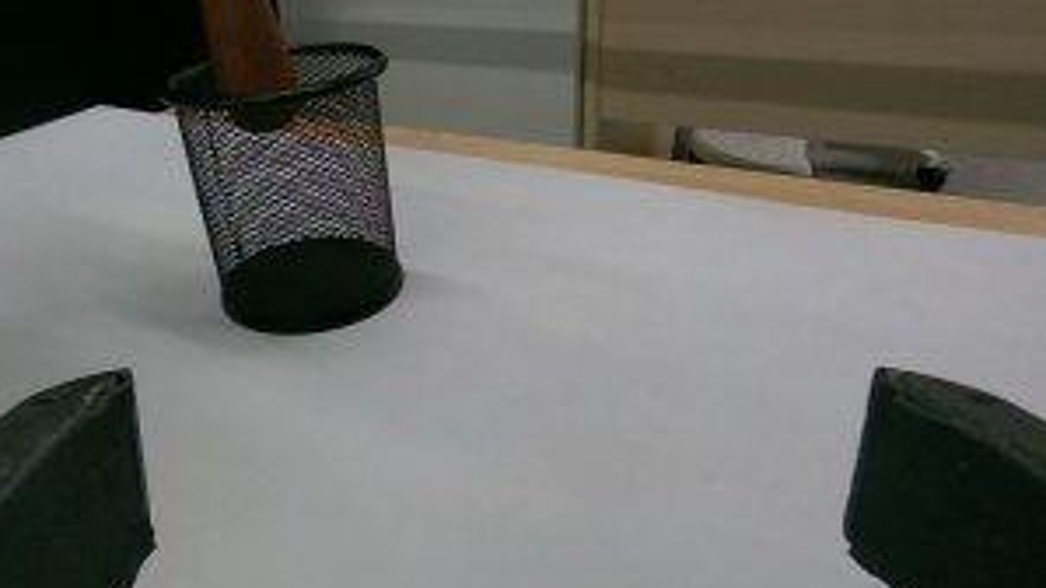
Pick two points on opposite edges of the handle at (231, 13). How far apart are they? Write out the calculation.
Real size ≈ 2.4 cm
Opposite edges: (205, 18), (271, 6)
Apparent size = √((271 - 205)² + (18 - 6)²) = 67 px
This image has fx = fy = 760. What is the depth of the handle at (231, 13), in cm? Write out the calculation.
Distance from the camera = focal length · real size / apparent size = 760 · 2.4 / 67 = 27.2 cm
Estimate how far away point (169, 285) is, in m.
0.36
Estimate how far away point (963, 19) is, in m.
1.13
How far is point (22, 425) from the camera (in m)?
0.07
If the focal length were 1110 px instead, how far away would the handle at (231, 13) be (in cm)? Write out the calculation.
Distance from the camera = focal length · real size / apparent size = 1110 · 2.4 / 67 = 39.8 cm
